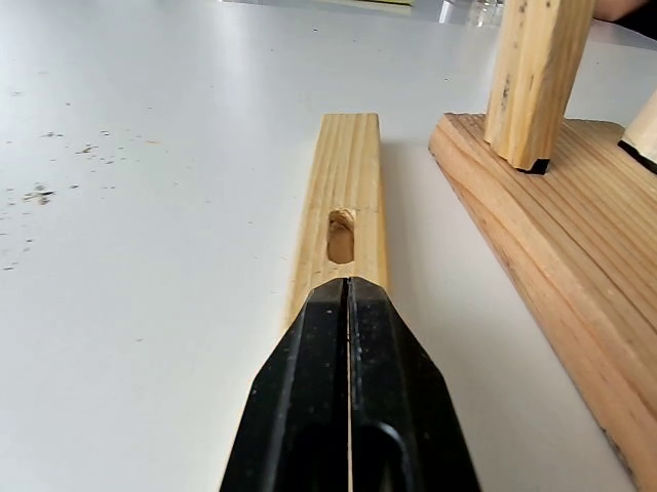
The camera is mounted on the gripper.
Please tell me the depth of pixel [438, 242] as seen from the camera. Answer: 15.5 centimeters
Please tell me the depth of pixel [592, 176] as seen from the camera. Answer: 16.5 centimeters
Please tell me the depth of pixel [292, 305] as seen from the camera. Answer: 10.2 centimeters
Please tell me the depth of pixel [274, 223] as seen from the camera. Answer: 15.0 centimeters
Please tell me the depth of pixel [306, 35] as seen from the camera. Answer: 36.1 centimeters
Please tell me the depth of pixel [74, 385] as seen from the camera. Answer: 9.2 centimeters
How far from pixel [274, 223] is pixel [74, 385]? Answer: 9.3 centimeters
